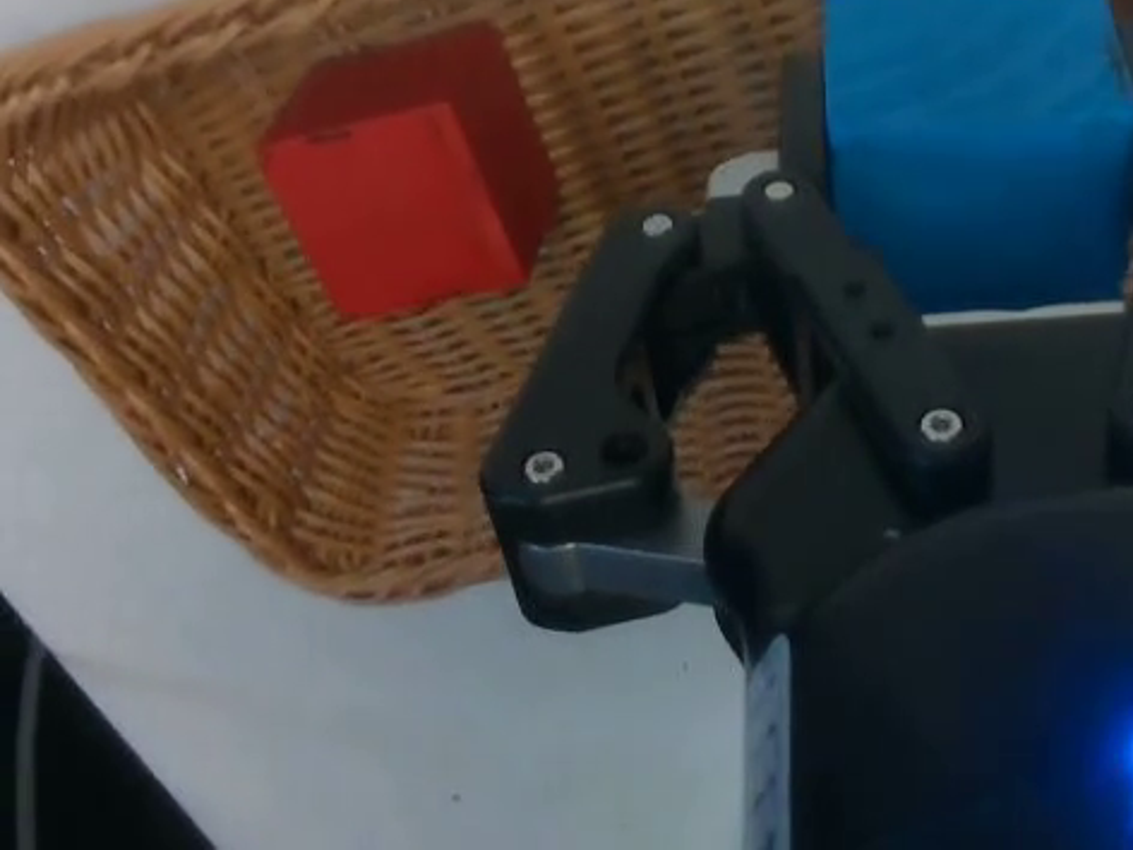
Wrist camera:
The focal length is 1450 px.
What does the red block measure across? Measure in m.

Approx. 0.067 metres

